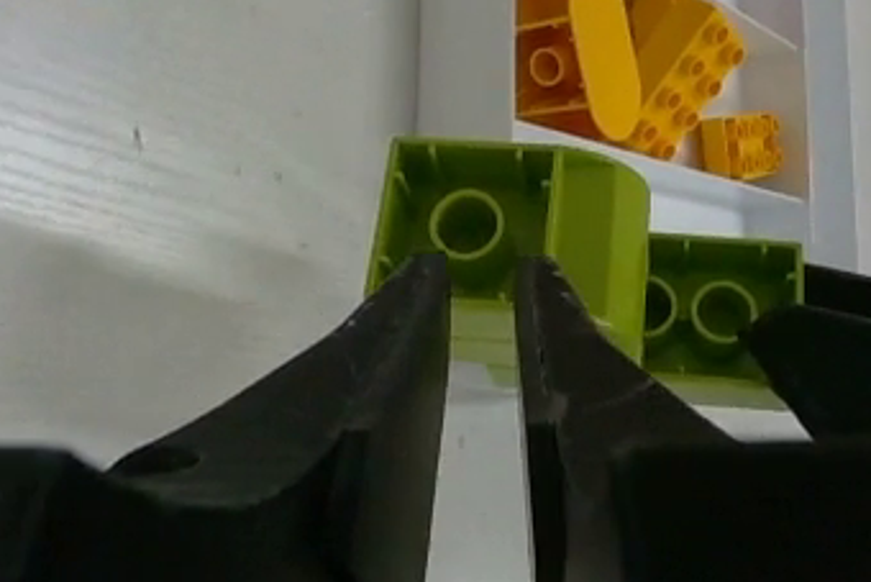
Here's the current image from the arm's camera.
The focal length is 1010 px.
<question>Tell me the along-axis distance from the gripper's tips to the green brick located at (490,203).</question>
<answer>2.6 cm.</answer>
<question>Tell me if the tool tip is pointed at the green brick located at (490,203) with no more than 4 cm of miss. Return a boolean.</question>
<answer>True</answer>
